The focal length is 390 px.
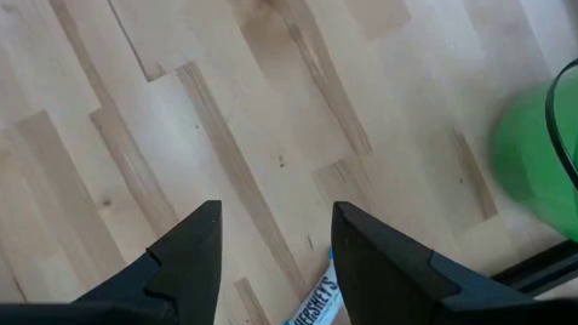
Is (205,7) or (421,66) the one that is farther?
(421,66)

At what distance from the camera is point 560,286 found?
0.36 meters

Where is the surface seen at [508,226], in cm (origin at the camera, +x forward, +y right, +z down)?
(35.8, 18.7, 5.4)

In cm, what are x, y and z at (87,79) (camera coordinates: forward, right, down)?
(30.9, -16.7, -6.9)

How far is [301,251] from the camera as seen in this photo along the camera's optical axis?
34.1 cm

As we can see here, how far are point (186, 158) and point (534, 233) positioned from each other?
30.6 cm

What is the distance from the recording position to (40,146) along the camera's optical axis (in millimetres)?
309

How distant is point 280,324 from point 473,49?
284mm

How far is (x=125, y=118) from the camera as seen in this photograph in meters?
0.32

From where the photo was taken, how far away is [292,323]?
1.111 ft

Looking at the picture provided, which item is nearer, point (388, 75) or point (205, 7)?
point (205, 7)

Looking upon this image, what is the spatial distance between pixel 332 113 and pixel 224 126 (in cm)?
9.0

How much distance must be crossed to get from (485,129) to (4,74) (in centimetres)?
40.5

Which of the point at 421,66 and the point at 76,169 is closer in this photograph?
the point at 76,169

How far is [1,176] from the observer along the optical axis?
1.010 ft

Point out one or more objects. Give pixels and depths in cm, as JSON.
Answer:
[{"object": "blue-and-white bar", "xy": [314, 313], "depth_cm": 33.2}]

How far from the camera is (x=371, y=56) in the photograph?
333mm

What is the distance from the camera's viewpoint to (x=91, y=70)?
0.31 m
